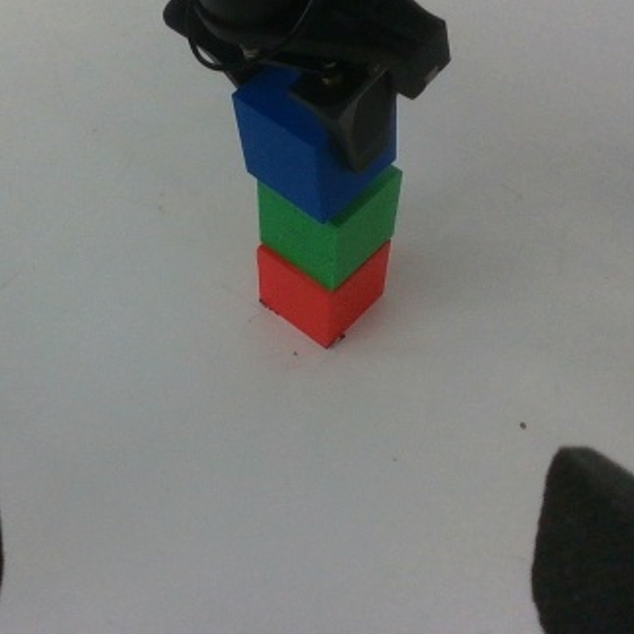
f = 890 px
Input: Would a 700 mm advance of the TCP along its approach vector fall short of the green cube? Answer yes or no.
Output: no
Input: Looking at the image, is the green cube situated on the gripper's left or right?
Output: right
